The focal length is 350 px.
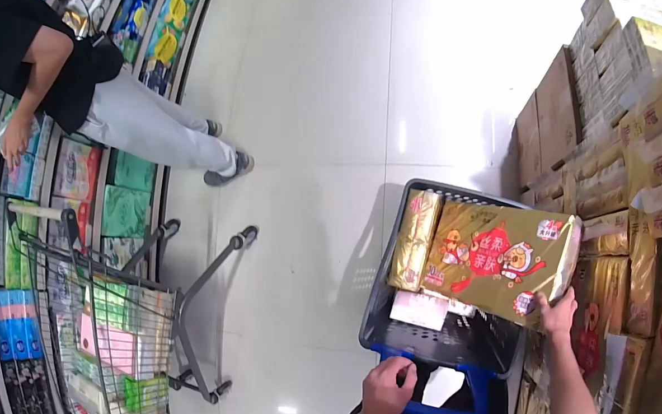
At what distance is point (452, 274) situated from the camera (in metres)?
0.856

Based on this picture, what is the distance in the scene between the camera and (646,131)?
1.263 feet

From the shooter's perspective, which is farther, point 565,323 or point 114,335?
point 114,335

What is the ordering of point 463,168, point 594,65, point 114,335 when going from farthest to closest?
1. point 463,168
2. point 114,335
3. point 594,65

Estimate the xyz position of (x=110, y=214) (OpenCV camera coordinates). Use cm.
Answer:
(-101.2, 2.5, 134.7)

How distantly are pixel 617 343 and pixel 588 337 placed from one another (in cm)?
16.2

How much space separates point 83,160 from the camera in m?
1.193

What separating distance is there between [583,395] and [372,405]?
353 millimetres

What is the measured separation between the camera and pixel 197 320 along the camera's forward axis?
5.245 ft

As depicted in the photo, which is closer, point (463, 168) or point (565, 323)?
point (565, 323)

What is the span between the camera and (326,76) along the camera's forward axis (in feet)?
5.093

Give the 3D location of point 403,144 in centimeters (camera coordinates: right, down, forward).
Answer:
(29.5, -25.9, 139.8)

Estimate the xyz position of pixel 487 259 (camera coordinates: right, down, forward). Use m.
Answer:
(0.378, 0.128, 0.774)

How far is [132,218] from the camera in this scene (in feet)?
4.832

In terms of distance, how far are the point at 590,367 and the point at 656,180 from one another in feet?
1.391

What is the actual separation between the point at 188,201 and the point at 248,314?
658 mm

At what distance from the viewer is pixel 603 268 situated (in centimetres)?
54.6

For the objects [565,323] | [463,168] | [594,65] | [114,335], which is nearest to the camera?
[565,323]

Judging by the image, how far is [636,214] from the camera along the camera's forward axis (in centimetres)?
43.7

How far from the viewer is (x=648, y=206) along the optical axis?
0.373m

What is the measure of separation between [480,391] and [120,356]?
109.3 cm

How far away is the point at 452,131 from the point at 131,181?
145.7cm
